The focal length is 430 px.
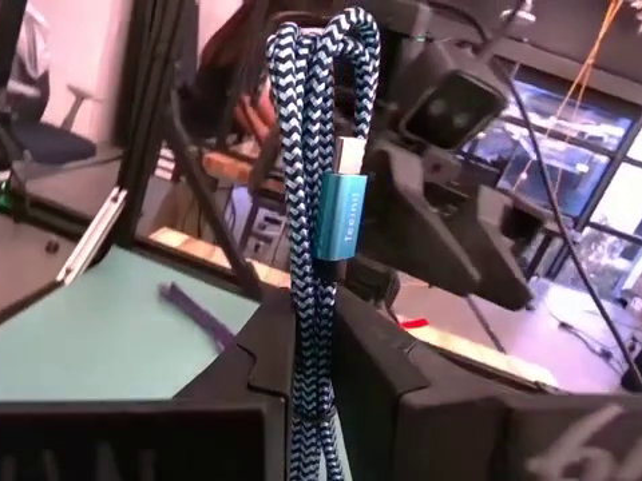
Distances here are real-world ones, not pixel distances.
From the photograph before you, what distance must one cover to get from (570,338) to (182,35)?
3771 mm

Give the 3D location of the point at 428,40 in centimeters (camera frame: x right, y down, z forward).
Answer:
(5.9, -11.1, 24.1)

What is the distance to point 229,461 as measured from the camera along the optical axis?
33 millimetres

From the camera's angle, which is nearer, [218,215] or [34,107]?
[218,215]

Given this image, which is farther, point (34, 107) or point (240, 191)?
point (34, 107)

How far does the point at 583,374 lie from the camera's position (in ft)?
9.69

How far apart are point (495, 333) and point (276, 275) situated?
2.75 metres

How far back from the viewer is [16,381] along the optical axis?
33.9cm

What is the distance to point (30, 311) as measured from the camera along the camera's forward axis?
1.376ft

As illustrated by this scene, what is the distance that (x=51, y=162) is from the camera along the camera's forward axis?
6.137 feet

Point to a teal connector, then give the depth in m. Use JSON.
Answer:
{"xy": [336, 201], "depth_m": 0.086}

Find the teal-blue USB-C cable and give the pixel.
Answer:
(318, 159)

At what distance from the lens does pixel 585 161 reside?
152.97 inches

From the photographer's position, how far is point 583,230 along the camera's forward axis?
4092 millimetres

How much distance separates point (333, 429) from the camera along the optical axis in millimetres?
101

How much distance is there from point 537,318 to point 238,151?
118.25 inches

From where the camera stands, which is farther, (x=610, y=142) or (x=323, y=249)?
(x=610, y=142)

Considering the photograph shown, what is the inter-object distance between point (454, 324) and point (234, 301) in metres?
2.59

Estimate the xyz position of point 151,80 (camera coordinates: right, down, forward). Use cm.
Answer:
(-21.7, -20.5, 52.2)
